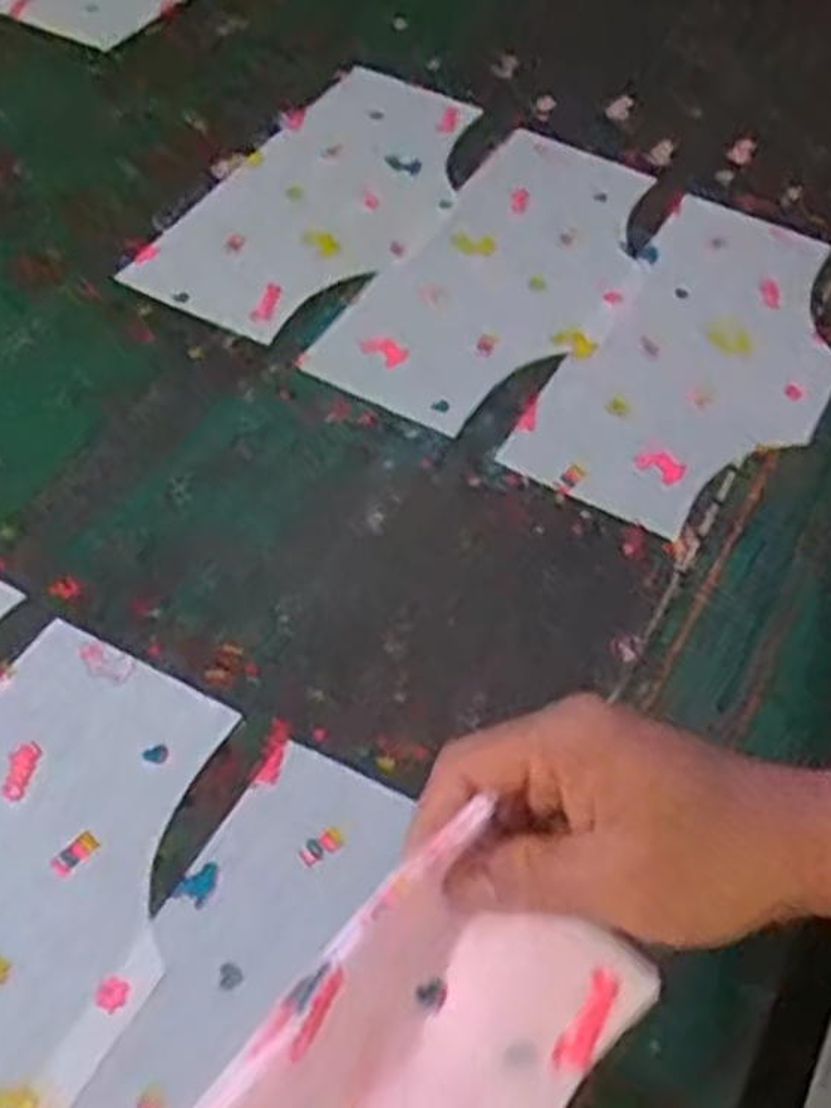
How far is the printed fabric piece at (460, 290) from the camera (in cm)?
75.4
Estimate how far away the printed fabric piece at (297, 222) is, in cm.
79.0
